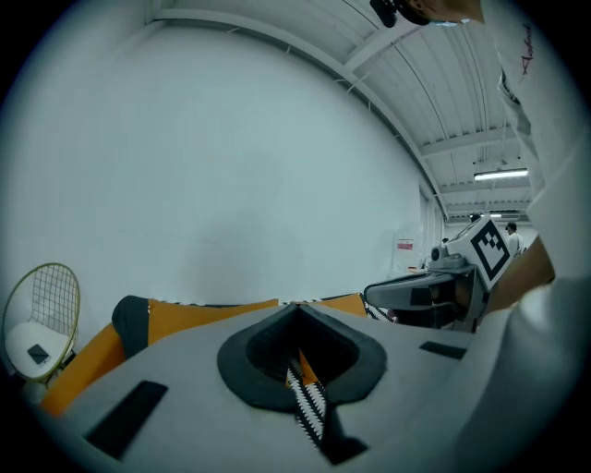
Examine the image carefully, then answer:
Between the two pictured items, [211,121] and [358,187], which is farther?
[358,187]

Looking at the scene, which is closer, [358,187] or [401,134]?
[358,187]

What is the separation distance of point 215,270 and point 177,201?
339mm

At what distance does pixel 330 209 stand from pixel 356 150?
2.310ft

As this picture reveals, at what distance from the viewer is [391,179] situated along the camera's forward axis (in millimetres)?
1428

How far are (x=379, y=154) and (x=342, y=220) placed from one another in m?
1.08

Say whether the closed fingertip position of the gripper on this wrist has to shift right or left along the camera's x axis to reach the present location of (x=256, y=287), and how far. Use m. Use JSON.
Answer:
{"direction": "left", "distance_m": 0.213}

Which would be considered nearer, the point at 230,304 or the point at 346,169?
the point at 230,304

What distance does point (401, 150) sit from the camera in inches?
69.09

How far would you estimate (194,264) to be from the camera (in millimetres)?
509

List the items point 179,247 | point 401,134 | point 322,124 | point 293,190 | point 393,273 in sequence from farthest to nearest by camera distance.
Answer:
point 401,134 > point 393,273 > point 322,124 > point 293,190 > point 179,247

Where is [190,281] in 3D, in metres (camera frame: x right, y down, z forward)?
(-0.459, 0.195, 0.495)

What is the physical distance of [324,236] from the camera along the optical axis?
2.835 ft

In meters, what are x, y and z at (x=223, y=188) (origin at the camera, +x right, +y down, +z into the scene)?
(-0.343, -0.215, 0.575)

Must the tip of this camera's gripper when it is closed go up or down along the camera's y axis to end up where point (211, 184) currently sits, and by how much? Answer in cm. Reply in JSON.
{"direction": "up", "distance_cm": 28.6}

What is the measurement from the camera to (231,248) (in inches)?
23.36

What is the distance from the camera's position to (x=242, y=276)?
2.014ft

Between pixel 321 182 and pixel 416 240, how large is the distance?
1.16 m

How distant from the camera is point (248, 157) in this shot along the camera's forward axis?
2.084ft

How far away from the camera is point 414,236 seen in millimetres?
1176

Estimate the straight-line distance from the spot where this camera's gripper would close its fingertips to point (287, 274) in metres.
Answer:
0.64

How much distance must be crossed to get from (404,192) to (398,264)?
103.8 centimetres

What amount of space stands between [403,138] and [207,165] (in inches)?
105.45

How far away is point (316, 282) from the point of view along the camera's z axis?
0.83m

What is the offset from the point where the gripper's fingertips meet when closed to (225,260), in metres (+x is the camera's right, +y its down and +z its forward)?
(-0.332, 0.059, 0.469)

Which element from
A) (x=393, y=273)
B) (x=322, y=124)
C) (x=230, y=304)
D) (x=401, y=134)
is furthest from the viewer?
(x=401, y=134)

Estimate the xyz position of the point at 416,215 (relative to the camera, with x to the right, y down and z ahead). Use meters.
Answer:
(1.978, -0.336, 1.906)
